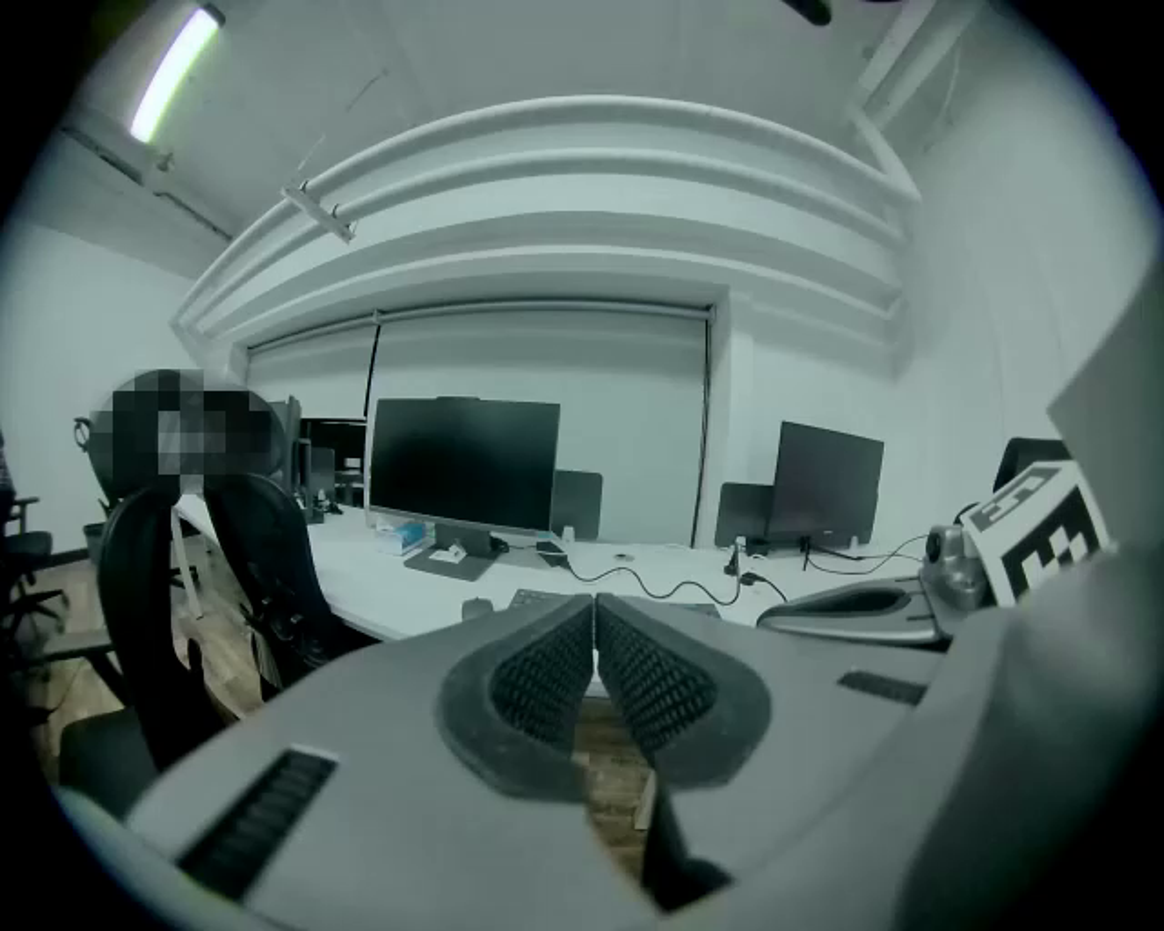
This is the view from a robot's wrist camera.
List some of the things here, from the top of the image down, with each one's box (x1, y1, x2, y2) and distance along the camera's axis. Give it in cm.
black desktop computer: [369, 398, 560, 580], 64.9 cm
black computer monitor: [768, 422, 884, 546], 76.3 cm
black computer mouse: [462, 598, 495, 622], 45.1 cm

